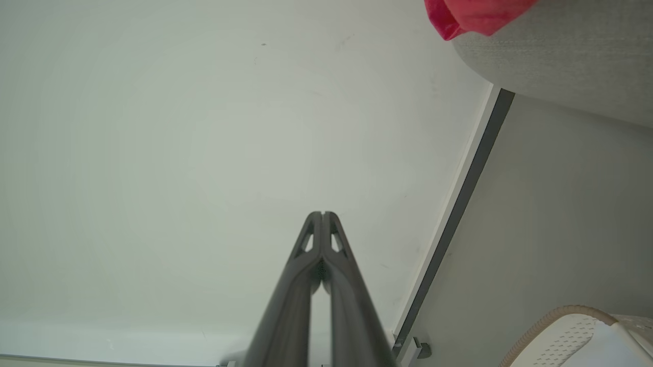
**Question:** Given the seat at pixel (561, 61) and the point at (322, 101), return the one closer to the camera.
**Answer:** The seat at pixel (561, 61)

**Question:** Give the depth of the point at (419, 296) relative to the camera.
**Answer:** 88.4 centimeters

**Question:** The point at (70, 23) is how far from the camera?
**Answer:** 46.4 centimeters

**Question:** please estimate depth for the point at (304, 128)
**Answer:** 59.1 centimeters

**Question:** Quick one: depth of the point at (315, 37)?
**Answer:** 50.3 centimeters

